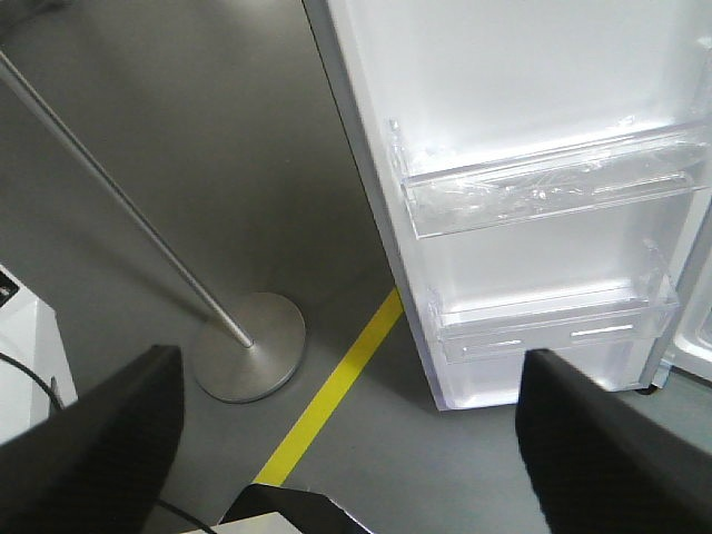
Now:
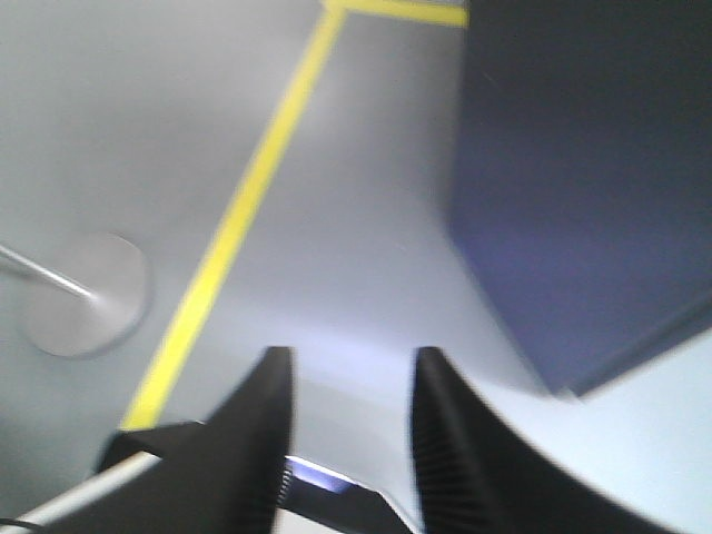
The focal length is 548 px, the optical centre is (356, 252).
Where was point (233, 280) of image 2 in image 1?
[381, 362]
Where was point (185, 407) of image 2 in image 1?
[310, 475]
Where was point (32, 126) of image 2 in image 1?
[238, 193]
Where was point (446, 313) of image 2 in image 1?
hidden
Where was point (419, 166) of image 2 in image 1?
hidden
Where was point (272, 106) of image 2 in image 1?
hidden
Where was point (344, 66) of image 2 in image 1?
hidden
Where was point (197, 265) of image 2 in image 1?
[351, 340]
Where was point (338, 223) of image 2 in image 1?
hidden
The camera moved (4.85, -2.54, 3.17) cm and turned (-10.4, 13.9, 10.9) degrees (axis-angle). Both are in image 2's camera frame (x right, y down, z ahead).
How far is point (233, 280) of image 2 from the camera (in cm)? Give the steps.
Match in image 1: (381, 362)
Lens distortion: small
With the camera's turn undone = (381, 362) rotated by (10.4, -13.9, -10.9) degrees = (259, 268)
Parallax in x = 259 - 233 = 26 px
Pixels from centre = 259 - 356 = -97 px
Depth = (focal length × move right - pixels from centre × move ahead) / parallax = (548 × 4.85 - (-97) × 3.17) / 26 = (2657.8 - (-307.49)) / 26 = 2965.29 / 26 = 114.0 cm
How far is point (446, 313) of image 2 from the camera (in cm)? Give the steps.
Match in image 1: hidden, so can't triangulate
Depth by eye ≈ 107.3 cm
